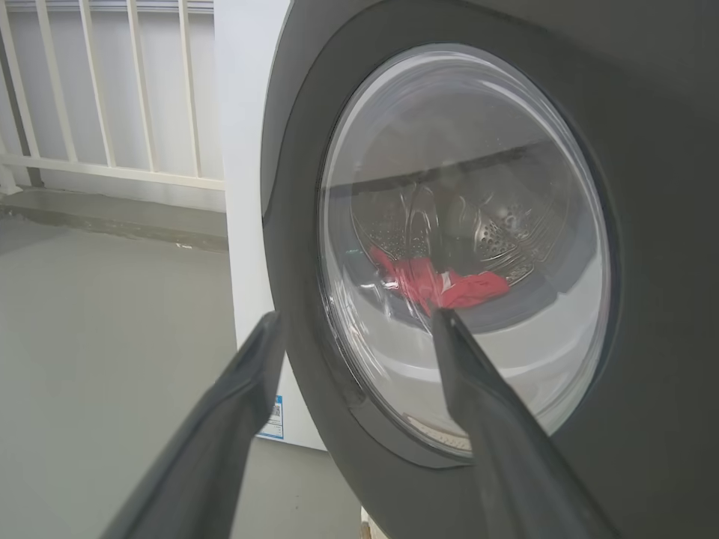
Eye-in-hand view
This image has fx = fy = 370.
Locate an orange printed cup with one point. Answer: I'd need a view that shows the orange printed cup, and this one doesn't.
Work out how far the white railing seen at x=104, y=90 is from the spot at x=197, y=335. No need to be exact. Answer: 964 millimeters.
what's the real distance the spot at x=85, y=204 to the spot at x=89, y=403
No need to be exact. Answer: 1011 millimeters.
